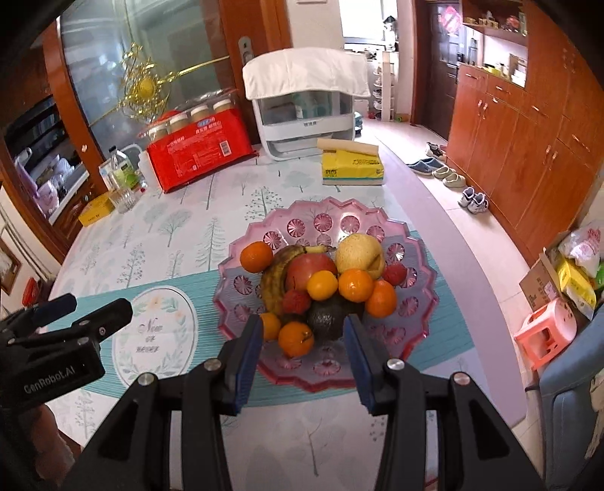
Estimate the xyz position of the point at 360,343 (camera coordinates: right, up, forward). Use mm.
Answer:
(25, -36, 94)

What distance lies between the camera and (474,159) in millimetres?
1394

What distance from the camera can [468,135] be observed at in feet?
4.423

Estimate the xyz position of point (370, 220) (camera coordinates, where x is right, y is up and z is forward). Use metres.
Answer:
(0.103, 0.060, 0.336)

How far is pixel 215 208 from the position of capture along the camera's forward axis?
1.621 ft

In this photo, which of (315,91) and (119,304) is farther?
(315,91)

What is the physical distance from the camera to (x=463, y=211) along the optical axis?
4.637 feet

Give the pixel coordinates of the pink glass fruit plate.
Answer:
[381, 223]

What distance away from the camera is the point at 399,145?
2117 millimetres

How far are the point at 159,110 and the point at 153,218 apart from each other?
1.309 feet

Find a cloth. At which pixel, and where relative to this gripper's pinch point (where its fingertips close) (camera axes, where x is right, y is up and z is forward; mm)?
(307, 72), offset (10, 456, 262)

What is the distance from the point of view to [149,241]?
1.514ft

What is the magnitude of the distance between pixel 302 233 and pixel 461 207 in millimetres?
1664

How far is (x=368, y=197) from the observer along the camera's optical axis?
17.91 inches

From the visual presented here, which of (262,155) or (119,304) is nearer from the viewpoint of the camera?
(119,304)

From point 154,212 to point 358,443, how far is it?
672 millimetres

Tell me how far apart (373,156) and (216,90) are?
56.5 centimetres

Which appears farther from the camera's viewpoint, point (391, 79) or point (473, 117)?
point (391, 79)

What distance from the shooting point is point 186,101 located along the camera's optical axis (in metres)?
0.562
